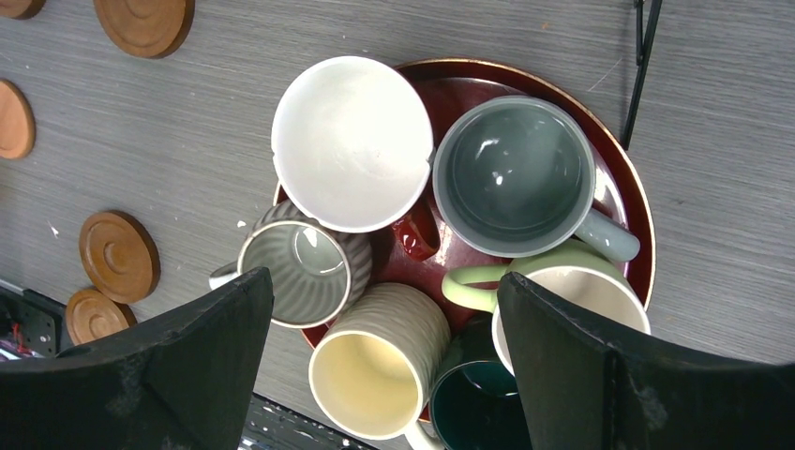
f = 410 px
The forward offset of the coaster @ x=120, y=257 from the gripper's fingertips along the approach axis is 19.0 cm.
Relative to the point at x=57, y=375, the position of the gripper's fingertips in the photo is higher.
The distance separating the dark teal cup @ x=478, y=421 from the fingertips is 22.4 cm.
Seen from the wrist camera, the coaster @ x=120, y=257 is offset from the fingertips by 30.8 cm left.
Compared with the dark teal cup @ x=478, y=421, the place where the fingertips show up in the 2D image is higher.
